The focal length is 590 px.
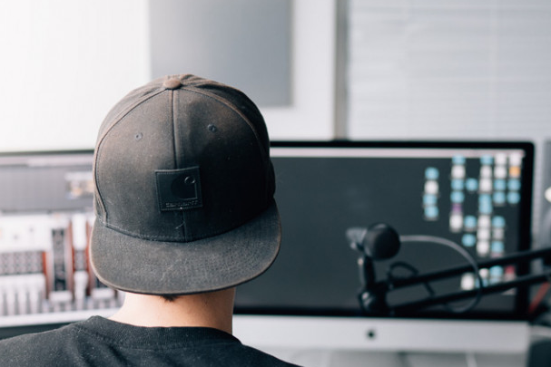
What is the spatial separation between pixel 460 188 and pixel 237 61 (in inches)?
34.4

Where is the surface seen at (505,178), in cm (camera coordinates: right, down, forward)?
(49, -1, 138)

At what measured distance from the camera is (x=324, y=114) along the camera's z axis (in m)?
2.06

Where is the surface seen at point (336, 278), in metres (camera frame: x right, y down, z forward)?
(0.13, 0.21, 1.37)

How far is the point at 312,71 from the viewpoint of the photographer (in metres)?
2.03

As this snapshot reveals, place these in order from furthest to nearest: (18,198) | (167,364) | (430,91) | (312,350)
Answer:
1. (430,91)
2. (312,350)
3. (18,198)
4. (167,364)

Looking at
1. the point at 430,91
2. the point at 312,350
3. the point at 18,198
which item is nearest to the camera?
the point at 18,198

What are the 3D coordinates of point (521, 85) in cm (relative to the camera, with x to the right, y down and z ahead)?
(87, -36, 225)

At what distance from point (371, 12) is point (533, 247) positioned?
36.0 inches

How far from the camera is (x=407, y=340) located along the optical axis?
1404 mm

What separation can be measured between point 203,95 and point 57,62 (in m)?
1.25

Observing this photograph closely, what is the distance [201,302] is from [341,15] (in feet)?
5.08

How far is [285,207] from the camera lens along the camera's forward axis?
133 cm

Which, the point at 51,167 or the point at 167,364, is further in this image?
the point at 51,167

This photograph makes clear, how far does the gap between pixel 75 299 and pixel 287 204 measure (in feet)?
1.78

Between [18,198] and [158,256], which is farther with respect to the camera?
[18,198]

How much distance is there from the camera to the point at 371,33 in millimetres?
2098

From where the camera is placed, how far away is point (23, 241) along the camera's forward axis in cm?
130

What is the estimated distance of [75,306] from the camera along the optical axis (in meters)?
1.35

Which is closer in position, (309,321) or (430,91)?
(309,321)

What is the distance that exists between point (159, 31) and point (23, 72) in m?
0.46

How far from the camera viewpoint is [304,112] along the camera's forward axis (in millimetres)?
2048

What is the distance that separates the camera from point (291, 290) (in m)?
1.36
